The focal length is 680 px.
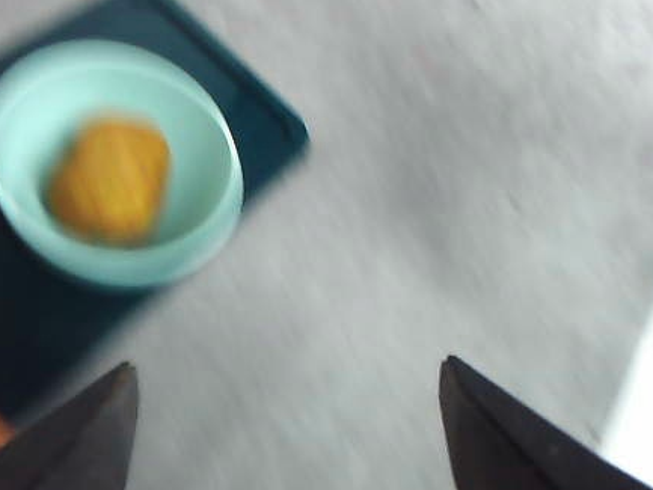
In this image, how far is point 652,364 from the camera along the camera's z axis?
0.493 meters

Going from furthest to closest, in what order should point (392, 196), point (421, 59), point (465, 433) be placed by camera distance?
point (421, 59) > point (392, 196) > point (465, 433)

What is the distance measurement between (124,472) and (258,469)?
9.87 inches

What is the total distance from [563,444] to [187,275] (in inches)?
12.18

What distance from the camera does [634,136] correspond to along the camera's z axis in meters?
0.605

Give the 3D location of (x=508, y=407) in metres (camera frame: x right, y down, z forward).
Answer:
(0.027, 0.024, 0.103)

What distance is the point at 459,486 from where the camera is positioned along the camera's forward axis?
0.377 feet

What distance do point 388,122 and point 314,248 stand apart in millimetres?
126

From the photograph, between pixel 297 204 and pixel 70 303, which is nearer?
pixel 70 303

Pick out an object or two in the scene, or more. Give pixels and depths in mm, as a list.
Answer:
- teal bowl (26, 107): 344 mm
- yellowish fruit (109, 180): 340 mm

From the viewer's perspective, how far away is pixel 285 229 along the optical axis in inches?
16.57

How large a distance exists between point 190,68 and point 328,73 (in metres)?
0.105

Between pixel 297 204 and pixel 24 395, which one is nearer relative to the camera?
pixel 24 395

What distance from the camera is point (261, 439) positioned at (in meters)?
0.359

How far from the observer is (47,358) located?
0.329m

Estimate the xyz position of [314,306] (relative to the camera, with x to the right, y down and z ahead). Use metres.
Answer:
(-0.007, 0.036, 0.405)

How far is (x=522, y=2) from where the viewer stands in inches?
24.75

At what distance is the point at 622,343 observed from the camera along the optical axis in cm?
49.2
